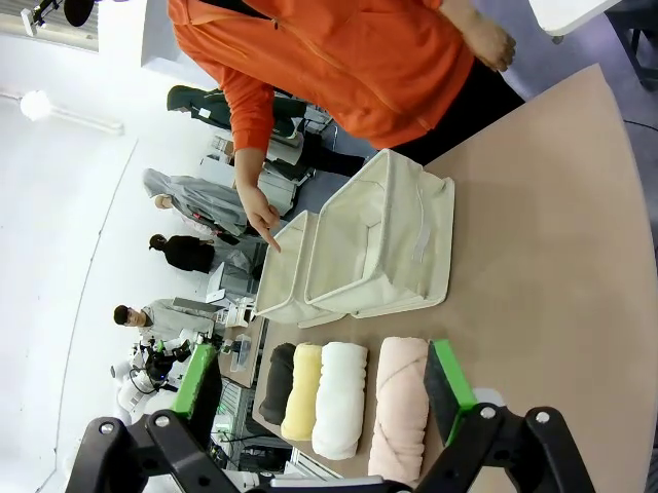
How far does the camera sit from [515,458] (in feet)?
0.287

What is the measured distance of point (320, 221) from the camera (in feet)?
2.572

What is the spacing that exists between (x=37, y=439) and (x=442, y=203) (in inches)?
215.69

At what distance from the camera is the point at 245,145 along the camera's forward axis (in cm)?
82.4

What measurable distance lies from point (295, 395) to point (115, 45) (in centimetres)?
461.9

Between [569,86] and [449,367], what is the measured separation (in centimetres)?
49.0

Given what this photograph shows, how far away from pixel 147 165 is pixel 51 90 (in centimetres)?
213.6

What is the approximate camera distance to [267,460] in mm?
2125

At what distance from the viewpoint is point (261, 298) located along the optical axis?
994 mm

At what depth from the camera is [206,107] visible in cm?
230.0

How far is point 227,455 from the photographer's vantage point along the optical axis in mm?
1894

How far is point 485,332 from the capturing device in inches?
17.70

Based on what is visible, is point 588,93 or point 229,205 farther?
point 229,205

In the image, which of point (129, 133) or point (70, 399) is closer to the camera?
point (70, 399)

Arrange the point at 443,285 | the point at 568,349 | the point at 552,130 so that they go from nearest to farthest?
the point at 568,349, the point at 552,130, the point at 443,285

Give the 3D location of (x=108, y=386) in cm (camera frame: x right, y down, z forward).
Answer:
(-295.8, 174.9, 414.6)

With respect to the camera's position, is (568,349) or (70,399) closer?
(568,349)

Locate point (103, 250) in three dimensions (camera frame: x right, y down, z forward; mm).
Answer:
(-3330, -75, 4776)

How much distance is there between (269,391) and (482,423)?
92.5 centimetres

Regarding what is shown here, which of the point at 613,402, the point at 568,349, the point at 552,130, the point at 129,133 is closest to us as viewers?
the point at 613,402

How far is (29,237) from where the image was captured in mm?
4130

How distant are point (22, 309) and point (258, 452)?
4142mm

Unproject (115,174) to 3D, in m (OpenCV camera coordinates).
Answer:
(-3.449, -1.301, 5.213)
